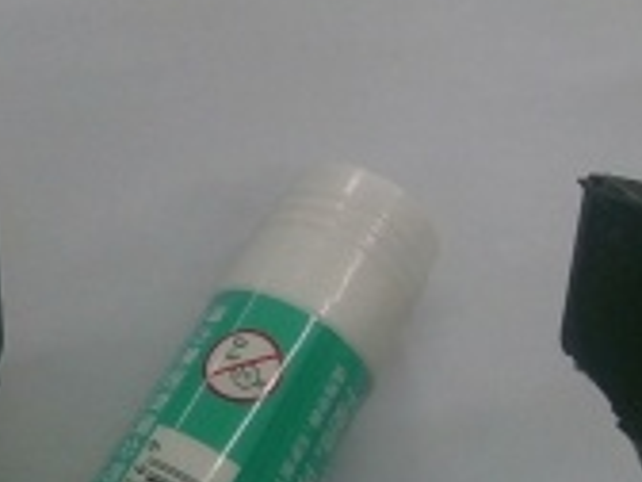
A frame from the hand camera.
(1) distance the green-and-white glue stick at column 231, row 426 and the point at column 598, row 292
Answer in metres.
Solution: 0.045
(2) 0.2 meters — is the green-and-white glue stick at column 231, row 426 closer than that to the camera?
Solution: Yes.
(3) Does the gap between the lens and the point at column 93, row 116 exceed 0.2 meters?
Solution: No.
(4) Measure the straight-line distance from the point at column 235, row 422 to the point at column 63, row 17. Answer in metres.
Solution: 0.093
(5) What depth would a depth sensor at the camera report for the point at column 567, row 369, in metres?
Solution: 0.147
